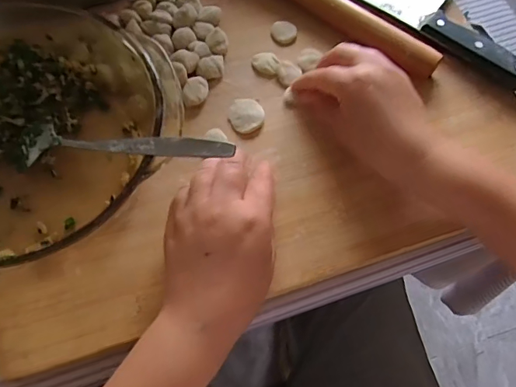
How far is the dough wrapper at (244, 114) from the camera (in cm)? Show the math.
Opposite edges: (227, 116), (265, 116)
Actual size: about 3.2 cm
Size in pixels = 265 - 227 = 38 px
Focal length: about 460 px
Distance from the camera = focal length * actual size / size in pixels = 460 * 3.2 / 38 = 38.7 cm
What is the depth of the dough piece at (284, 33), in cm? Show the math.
Opposite edges: (270, 33), (297, 33)
Actual size: about 2.5 cm
Size in pixels = 297 - 270 = 27 px
Distance from the camera = focal length * actual size / size in pixels = 460 * 2.5 / 27 = 42.6 cm
